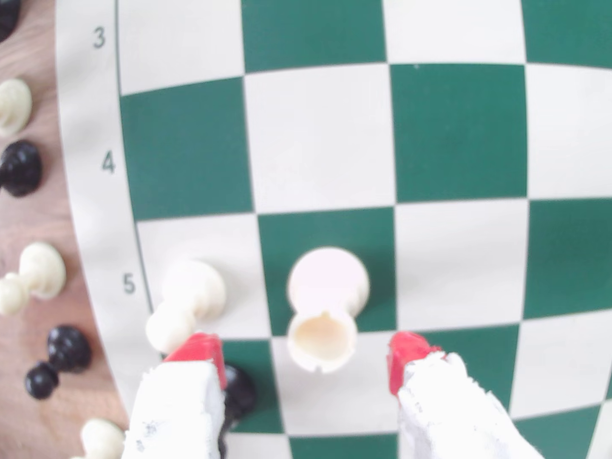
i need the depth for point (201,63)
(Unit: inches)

around 5.1 inches

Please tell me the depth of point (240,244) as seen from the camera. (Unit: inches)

around 5.7 inches

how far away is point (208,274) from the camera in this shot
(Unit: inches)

around 5.7 inches

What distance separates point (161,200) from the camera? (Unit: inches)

around 5.6 inches

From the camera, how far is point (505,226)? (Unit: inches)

around 5.4 inches

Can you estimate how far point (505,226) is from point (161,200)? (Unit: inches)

around 3.8 inches

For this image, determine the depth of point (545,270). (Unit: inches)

around 5.5 inches

